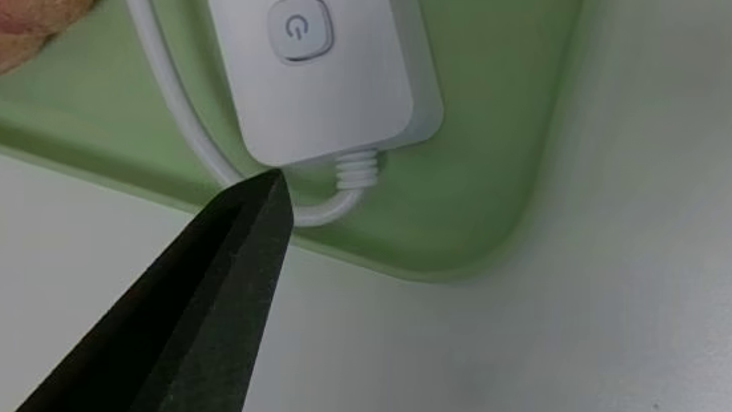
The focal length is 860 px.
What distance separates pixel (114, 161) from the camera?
29.1 cm.
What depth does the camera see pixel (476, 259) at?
25.3 cm.
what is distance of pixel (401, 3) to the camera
23.4 cm.
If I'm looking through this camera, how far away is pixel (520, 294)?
25.0 cm.
